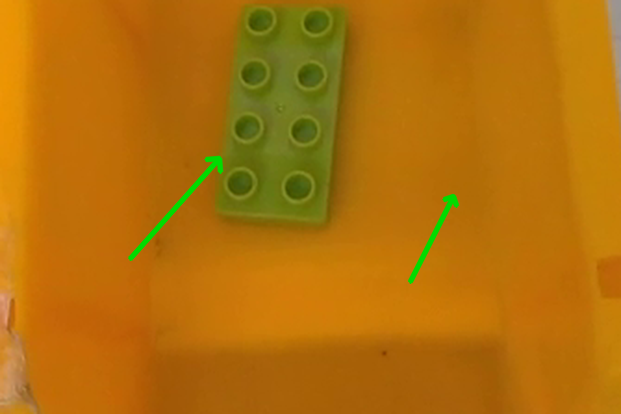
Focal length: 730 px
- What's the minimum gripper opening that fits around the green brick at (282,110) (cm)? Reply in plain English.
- The green brick at (282,110) is approximately 3.1 cm in width.
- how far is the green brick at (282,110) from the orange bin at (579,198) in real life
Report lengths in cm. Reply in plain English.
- Straight-line distance, the orange bin at (579,198) to the green brick at (282,110): 9.8 cm.
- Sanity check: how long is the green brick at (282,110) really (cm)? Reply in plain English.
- The actual length of the green brick at (282,110) is close to 6.4 cm.
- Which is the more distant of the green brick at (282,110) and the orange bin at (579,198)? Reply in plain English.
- Between the green brick at (282,110) and the orange bin at (579,198), the one lying at greater depth is the green brick.
